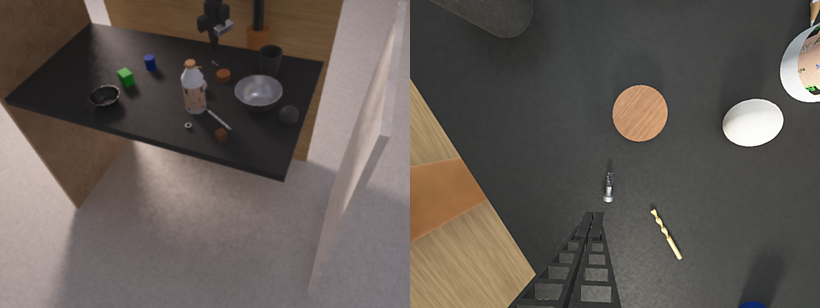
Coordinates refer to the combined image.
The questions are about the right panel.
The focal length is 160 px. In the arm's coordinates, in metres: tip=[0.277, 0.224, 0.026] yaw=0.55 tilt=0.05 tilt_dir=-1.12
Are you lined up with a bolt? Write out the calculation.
Bolt: pixel (608, 195)
Where the gripper would land: (601, 193)
Error right in the picture ≈ 0.009 m
Error up in the picture ≈ 0.001 m
Picture right, in the arm's axes = (cos(yaw), sin(yaw)) = (cos(0.55), sin(0.55)) = (0.853, 0.523)
Picture up, in the arm's axes = (-sin(yaw), cos(yaw)) = (-0.523, 0.853)
Move = error right * picture right + error up * picture up = 0.009 * (0.853, 0.523) + 0.001 * (-0.523, 0.853) = (0.007, 0.006) m
New position = tip + move = (0.277, 0.224) + (0.007, 0.006) = (0.284, 0.230) m
Distance to move = sqrt(0.007^2 + 0.006^2) = 0.009 m
Lined up (within 0.02 m)? 0.009 < 0.02, so yes
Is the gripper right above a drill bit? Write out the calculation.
Drill bit: pixel (666, 234)
Where the gripper would land: (601, 193)
Error right in the picture ≈ 0.075 m
Error up in the picture ≈ -0.044 m
Picture right, in the arm's axes = (cos(yaw), sin(yaw)) = (cos(0.55), sin(0.55)) = (0.853, 0.523)
Picture up, in the arm's axes = (-sin(yaw), cos(yaw)) = (-0.523, 0.853)
Move = error right * picture right + error up * picture up = 0.075 * (0.853, 0.523) + (-0.044) * (-0.523, 0.853) = (0.087, 0.002) m
New position = tip + move = (0.277, 0.224) + (0.087, 0.002) = (0.364, 0.226) m
Distance to move = sqrt(0.087^2 + 0.002^2) = 0.087 m
Lined up (within 0.02 m)? 0.087 >= 0.02, so no
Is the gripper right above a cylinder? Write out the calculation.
Cylinder: pixel (640, 113)
Where the gripper would land: (601, 193)
Error right in the picture ≈ 0.036 m
Error up in the picture ≈ 0.085 m
Picture right, in the arm's axes = (cos(yaw), sin(yaw)) = (cos(0.55), sin(0.55)) = (0.853, 0.523)
Picture up, in the arm's axes = (-sin(yaw), cos(yaw)) = (-0.523, 0.853)
Move = error right * picture right + error up * picture up = 0.036 * (0.853, 0.523) + 0.085 * (-0.523, 0.853) = (-0.014, 0.091) m
New position = tip + move = (0.277, 0.224) + (-0.014, 0.091) = (0.263, 0.315) m
Distance to move = sqrt((-0.014)^2 + 0.091^2) = 0.092 m
Lined up (within 0.02 m)? 0.092 >= 0.02, so no
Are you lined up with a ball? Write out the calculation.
Ball: pixel (753, 122)
Where the gripper would land: (601, 193)
Error right in the picture ≈ 0.121 m
Error up in the picture ≈ 0.078 m
Picture right, in the arm's axes = (cos(yaw), sin(yaw)) = (cos(0.55), sin(0.55)) = (0.853, 0.523)
Picture up, in the arm's axes = (-sin(yaw), cos(yaw)) = (-0.523, 0.853)
Move = error right * picture right + error up * picture up = 0.121 * (0.853, 0.523) + 0.078 * (-0.523, 0.853) = (0.062, 0.130) m
New position = tip + move = (0.277, 0.224) + (0.062, 0.130) = (0.339, 0.354) m
Distance to move = sqrt(0.062^2 + 0.130^2) = 0.144 m
Lined up (within 0.02 m)? 0.144 >= 0.02, so no
